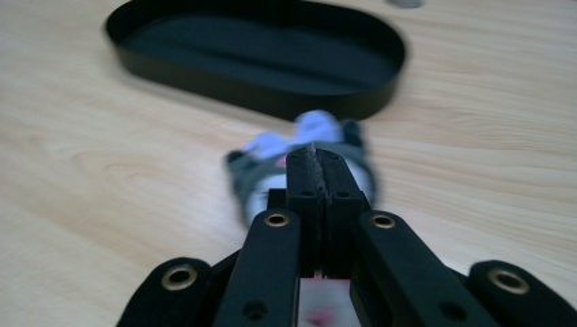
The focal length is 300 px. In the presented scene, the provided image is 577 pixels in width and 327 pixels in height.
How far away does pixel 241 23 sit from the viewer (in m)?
0.352

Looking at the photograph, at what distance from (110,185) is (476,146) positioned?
0.270 metres

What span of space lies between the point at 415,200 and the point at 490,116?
0.396 ft

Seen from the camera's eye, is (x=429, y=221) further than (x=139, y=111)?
No

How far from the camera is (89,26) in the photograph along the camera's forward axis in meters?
0.363

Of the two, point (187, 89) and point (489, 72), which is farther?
point (489, 72)

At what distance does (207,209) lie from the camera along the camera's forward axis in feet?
0.629

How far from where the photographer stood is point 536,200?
0.633ft

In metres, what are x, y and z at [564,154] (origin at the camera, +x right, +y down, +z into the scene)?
(0.206, -0.006, 0.219)

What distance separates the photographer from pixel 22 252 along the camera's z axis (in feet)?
0.568

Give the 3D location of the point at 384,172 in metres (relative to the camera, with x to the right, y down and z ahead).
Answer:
(0.068, 0.007, 0.210)

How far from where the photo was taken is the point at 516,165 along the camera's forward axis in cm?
21.2

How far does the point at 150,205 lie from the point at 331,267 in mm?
154

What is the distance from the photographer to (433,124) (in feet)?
0.792

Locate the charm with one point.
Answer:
(300, 154)

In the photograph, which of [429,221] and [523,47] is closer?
[429,221]

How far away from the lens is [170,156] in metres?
0.222

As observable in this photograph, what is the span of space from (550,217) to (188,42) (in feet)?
1.150
